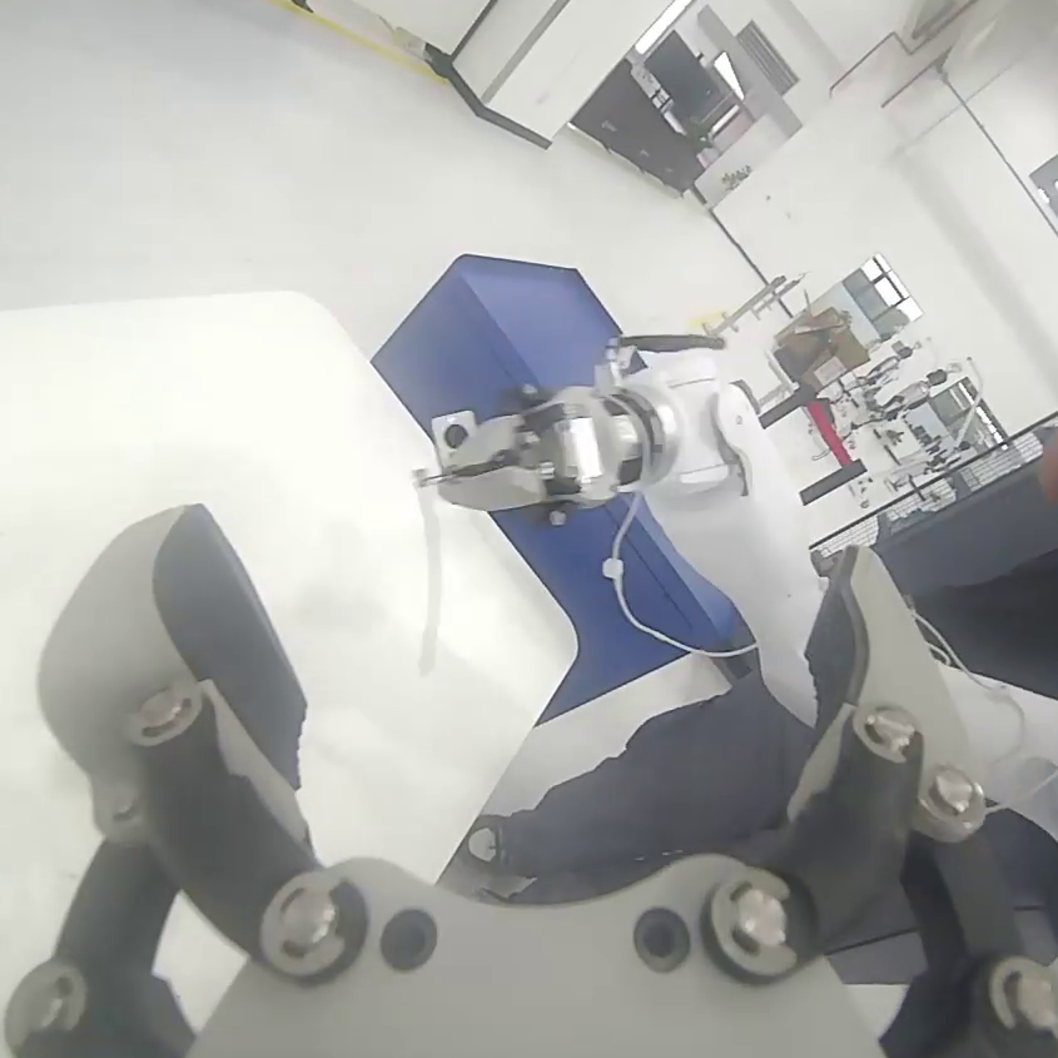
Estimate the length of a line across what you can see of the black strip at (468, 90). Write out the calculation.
True size ≈ 93.6 cm
Edges: (427, 55), (529, 142)
Apparent size = √((529 - 427)² + (142 - 55)²) = 134 px
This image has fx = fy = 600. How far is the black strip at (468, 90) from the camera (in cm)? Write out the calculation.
Distance from the camera = focal length · true size / apparent size = 600 · 93.6 / 134 = 419.1 cm
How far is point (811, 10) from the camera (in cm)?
507.7
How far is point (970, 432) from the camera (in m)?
5.539
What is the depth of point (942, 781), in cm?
7.9
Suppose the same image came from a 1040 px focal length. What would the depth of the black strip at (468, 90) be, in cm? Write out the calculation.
Distance from the camera = focal length · true size / apparent size = 1040 · 93.6 / 134 = 726.4 cm
